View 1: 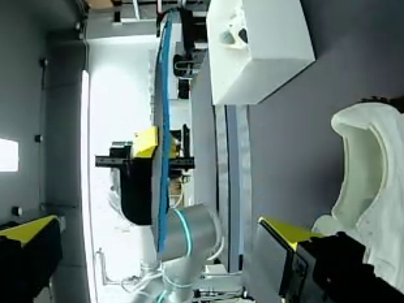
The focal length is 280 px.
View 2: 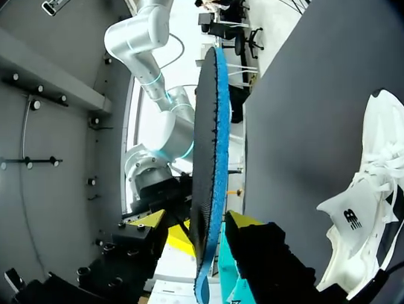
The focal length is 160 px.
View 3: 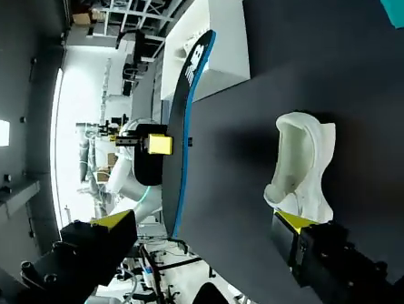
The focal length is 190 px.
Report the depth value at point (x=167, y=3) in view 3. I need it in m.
3.29 meters.

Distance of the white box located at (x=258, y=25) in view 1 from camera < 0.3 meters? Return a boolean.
False

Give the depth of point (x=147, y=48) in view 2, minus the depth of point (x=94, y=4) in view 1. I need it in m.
-3.86 meters.

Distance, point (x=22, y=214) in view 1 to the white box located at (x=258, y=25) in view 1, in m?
4.53 meters.

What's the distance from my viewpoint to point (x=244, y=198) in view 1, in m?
1.05 meters.

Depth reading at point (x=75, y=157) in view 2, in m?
2.18 meters.

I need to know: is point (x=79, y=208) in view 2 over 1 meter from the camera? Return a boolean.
True

